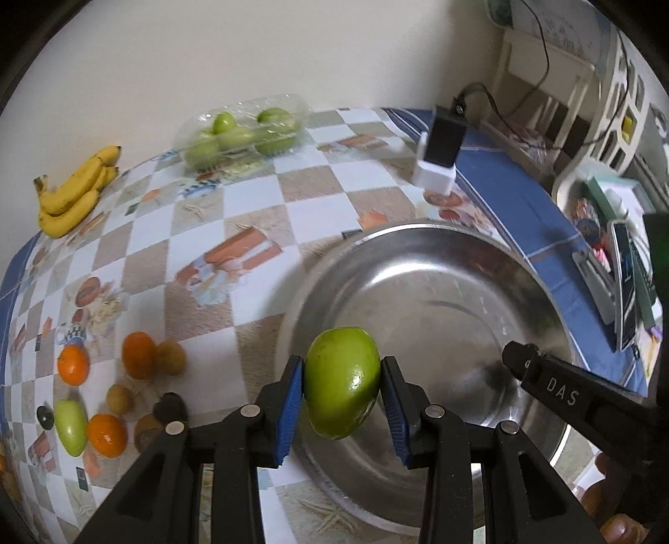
Question: From the camera's point of view, is point (160,259) or point (140,186) farther away?
Answer: Point (140,186)

Question: How much depth separates point (325,452) from point (363,89)?
Answer: 9.4 inches

Question: At what distance from the camera does point (134,386) appear?
Answer: 6.2 inches

